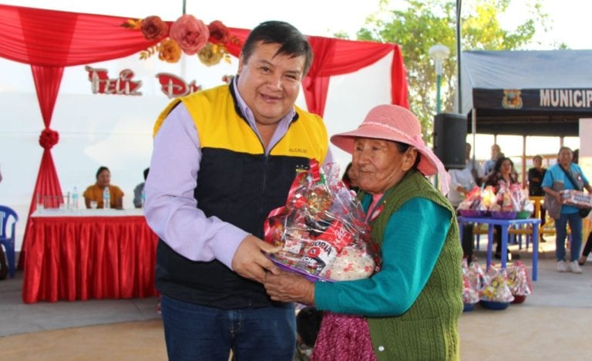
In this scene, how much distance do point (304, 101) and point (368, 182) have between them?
7.25 meters

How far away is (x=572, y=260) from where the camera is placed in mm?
8438

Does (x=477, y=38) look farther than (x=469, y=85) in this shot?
Yes

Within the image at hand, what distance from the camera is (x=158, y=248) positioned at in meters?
1.85

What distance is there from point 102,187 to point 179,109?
6.01 m

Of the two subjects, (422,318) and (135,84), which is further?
(135,84)

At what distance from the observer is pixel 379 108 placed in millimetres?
1877

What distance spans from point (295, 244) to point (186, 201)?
33 cm

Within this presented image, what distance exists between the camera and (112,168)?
7.98m

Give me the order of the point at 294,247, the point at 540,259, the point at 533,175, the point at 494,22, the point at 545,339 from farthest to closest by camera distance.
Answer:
the point at 494,22 → the point at 533,175 → the point at 540,259 → the point at 545,339 → the point at 294,247

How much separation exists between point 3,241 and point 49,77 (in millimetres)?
2067

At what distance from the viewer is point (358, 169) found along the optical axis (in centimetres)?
185

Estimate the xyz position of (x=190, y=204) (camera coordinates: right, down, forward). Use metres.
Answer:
(-0.29, 0.07, 1.68)

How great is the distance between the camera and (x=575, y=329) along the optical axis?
5.24 m

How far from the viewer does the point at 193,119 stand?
5.58ft

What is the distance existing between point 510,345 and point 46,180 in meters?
5.71

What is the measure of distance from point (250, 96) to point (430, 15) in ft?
70.7

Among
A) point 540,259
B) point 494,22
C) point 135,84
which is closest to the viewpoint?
point 135,84

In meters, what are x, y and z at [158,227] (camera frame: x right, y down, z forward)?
(-0.38, 0.13, 1.68)

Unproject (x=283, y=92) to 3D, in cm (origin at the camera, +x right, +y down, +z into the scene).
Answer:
(-4, -26, 178)

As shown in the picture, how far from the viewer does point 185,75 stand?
325 inches

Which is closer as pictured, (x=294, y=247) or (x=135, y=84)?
(x=294, y=247)

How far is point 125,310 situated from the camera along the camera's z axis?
559 cm
